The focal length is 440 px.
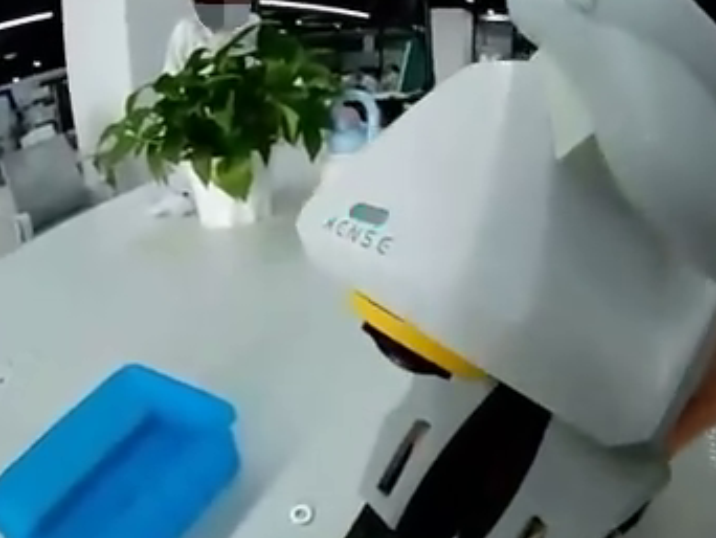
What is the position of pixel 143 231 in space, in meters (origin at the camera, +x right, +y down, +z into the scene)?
(-0.397, -0.086, 0.761)

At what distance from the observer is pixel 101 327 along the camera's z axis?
18.38 inches

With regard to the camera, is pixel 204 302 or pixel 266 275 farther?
pixel 266 275

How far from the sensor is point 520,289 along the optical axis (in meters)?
0.06

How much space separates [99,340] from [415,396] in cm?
44.3

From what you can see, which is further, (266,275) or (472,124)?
(266,275)

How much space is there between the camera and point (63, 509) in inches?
9.24

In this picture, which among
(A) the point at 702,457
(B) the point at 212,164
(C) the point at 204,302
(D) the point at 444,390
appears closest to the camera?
(D) the point at 444,390

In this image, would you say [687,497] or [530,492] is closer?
[530,492]

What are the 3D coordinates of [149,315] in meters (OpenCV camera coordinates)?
(-0.247, 0.046, 0.483)

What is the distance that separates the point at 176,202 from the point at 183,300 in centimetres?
38.2

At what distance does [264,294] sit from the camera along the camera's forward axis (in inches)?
20.11

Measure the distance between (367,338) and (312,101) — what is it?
41.0 centimetres

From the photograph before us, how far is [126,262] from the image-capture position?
0.64m

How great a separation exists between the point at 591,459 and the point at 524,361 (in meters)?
0.05

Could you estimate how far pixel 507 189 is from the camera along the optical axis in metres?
0.06

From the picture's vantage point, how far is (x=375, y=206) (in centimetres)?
6.8

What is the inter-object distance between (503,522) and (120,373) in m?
0.31

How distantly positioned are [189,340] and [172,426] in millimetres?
126

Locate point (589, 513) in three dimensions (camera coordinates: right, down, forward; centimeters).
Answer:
(5.3, 5.2, 7.8)

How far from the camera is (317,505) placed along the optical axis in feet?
0.83

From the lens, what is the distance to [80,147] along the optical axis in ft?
9.09

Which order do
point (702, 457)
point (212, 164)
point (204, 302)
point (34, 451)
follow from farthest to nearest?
point (212, 164)
point (204, 302)
point (702, 457)
point (34, 451)
